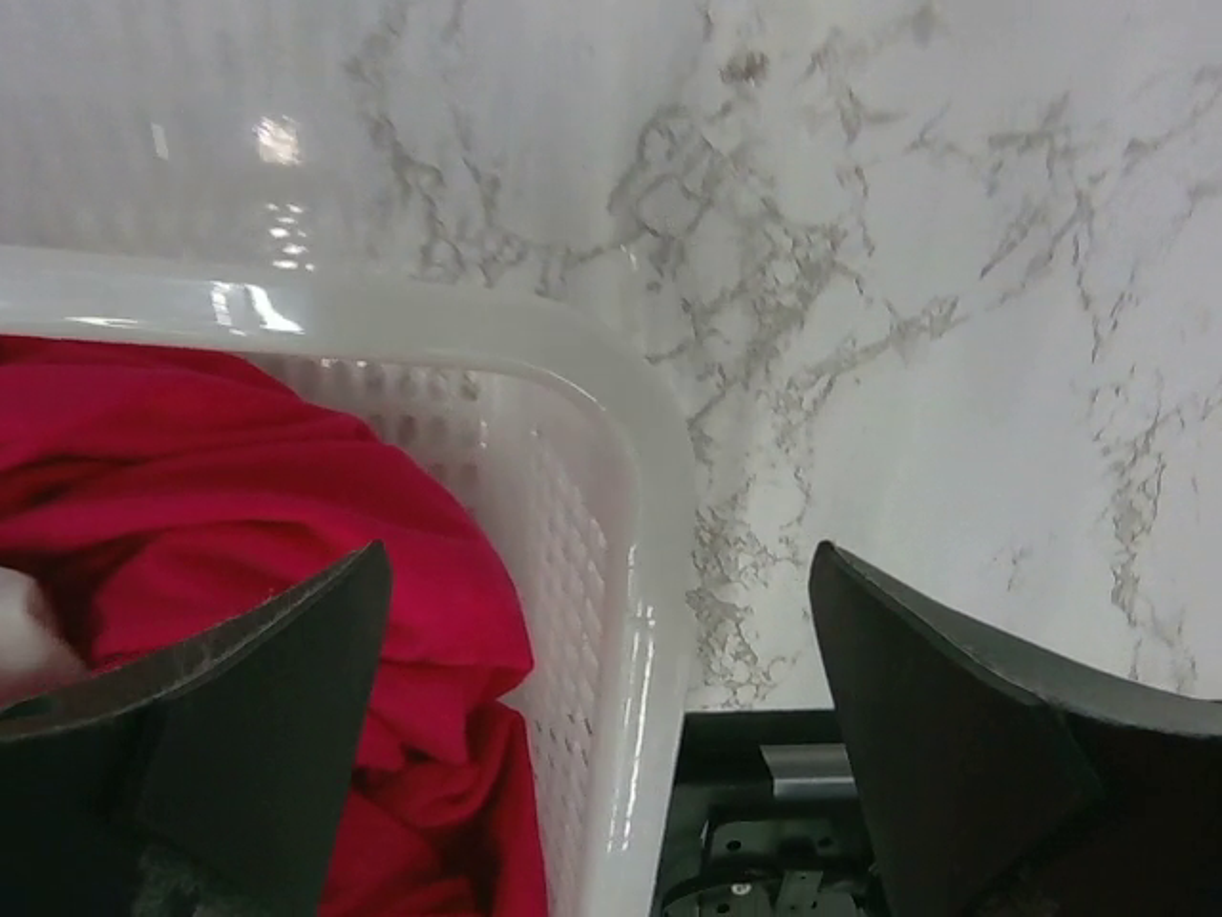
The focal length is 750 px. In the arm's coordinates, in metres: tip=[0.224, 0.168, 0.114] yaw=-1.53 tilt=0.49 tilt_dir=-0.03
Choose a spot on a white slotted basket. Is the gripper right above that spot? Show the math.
White slotted basket: at (516, 400)
Going straight down, the gripper lands at: (597, 561)
Error right in the picture ≈ -0.022 m
Error up in the picture ≈ 0.004 m
Picture right, in the arm's axes = (cos(yaw), sin(yaw)) = (cos(-1.53), sin(-1.53)) = (0.041, -0.999)
Picture up, in the arm's axes = (-sin(yaw), cos(yaw)) = (0.999, 0.041)
Move = error right × picture right + error up × picture up = -0.022 × (0.041, -0.999) + 0.004 × (0.999, 0.041) = (0.003, 0.022) m
New position = tip + move = (0.224, 0.168) + (0.003, 0.022) = (0.227, 0.190) m
Distance to move = √(0.003² + 0.022²) = 0.022 m
Lined up (within 0.02 m)? 0.022 ≥ 0.02, so no
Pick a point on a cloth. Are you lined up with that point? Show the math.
Cloth: at (176, 488)
Going straight down, the gripper lands at: (597, 561)
Error right in the picture ≈ -0.102 m
Error up in the picture ≈ 0.000 m
Picture right, in the arm's axes = (cos(yaw), sin(yaw)) = (cos(-1.53), sin(-1.53)) = (0.041, -0.999)
Picture up, in the arm's axes = (-sin(yaw), cos(yaw)) = (0.999, 0.041)
Move = error right × picture right + error up × picture up = -0.102 × (0.041, -0.999) + 0.000 × (0.999, 0.041) = (-0.004, 0.102) m
New position = tip + move = (0.224, 0.168) + (-0.004, 0.102) = (0.220, 0.270) m
Distance to move = √((-0.004)² + 0.102²) = 0.102 m
Lined up (within 0.02 m)? 0.102 ≥ 0.02, so no
